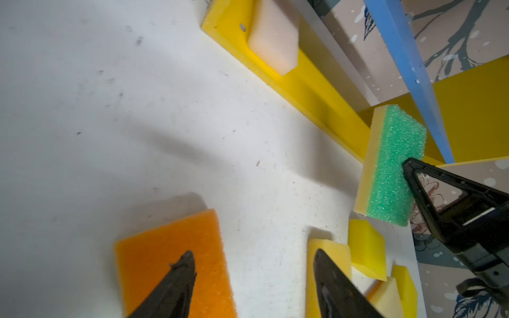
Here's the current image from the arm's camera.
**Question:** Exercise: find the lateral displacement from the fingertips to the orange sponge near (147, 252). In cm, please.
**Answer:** left 6.7

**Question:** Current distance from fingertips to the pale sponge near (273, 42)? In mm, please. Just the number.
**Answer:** 235

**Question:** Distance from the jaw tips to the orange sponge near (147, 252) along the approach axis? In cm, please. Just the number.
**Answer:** 1.6

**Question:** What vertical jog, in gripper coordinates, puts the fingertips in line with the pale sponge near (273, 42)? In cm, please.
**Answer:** up 10.6

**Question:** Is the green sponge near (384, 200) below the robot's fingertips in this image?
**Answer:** no

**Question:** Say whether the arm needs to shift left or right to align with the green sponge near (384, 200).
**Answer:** right

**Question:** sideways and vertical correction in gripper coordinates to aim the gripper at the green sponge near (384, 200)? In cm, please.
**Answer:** right 14.4, down 4.0

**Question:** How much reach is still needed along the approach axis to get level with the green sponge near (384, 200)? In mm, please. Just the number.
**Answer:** 89

